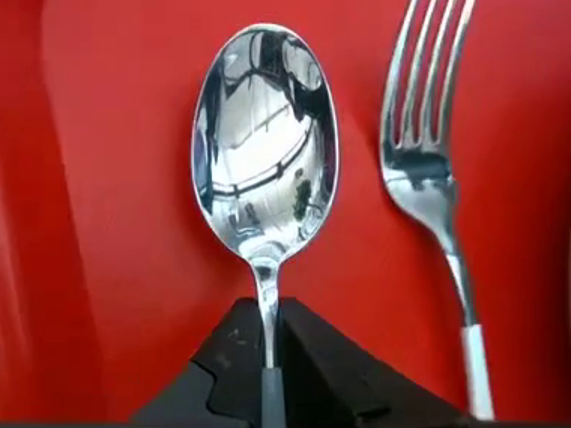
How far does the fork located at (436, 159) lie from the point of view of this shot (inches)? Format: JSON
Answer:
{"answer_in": 5.8}
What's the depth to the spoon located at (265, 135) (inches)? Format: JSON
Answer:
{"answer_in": 4.6}
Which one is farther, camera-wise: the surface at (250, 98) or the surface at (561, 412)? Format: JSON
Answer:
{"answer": "surface at (561, 412)"}
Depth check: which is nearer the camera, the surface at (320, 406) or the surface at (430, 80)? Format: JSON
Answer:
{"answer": "surface at (320, 406)"}
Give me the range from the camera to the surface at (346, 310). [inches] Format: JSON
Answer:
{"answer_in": 5.4}
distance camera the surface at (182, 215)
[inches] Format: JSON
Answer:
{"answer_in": 4.8}
